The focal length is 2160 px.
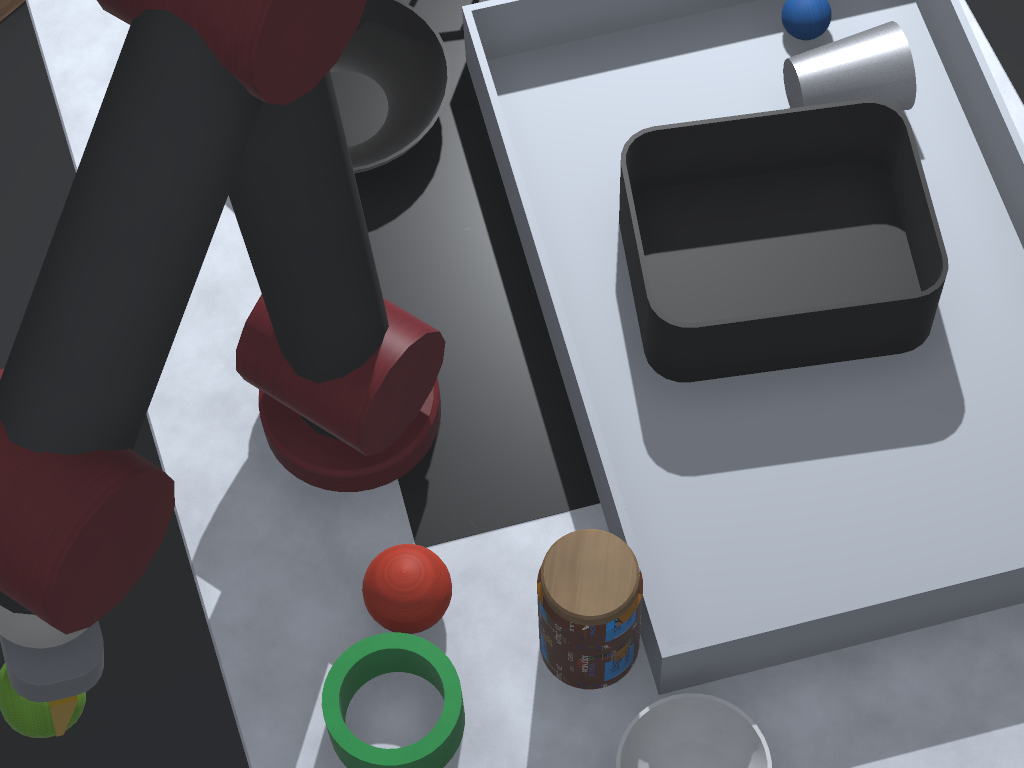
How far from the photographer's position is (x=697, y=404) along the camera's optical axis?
1.699 metres

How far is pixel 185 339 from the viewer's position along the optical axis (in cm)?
174.4

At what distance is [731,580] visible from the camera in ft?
5.336

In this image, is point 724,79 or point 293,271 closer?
point 293,271

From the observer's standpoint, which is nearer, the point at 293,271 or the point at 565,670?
the point at 293,271

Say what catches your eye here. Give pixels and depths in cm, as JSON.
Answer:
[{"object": "cup", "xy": [854, 70], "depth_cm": 176.7}, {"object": "jar", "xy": [589, 608], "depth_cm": 147.7}]

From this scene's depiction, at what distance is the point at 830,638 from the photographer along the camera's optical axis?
157.5 centimetres

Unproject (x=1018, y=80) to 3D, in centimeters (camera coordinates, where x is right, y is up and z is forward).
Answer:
(70.1, 42.0, 298.4)

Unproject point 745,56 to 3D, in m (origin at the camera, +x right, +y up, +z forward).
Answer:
(0.201, 0.282, 1.859)

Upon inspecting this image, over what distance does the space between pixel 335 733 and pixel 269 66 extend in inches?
21.94

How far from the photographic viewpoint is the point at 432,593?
1571 mm

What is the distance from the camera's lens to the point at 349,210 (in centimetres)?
139.6

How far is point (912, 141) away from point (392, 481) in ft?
1.611

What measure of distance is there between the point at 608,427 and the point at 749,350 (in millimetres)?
125

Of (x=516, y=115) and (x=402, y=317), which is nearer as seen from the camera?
(x=402, y=317)

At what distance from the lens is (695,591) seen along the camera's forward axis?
1623mm

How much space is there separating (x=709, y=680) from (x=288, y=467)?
364 mm

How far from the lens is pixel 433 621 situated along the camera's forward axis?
5.199 feet
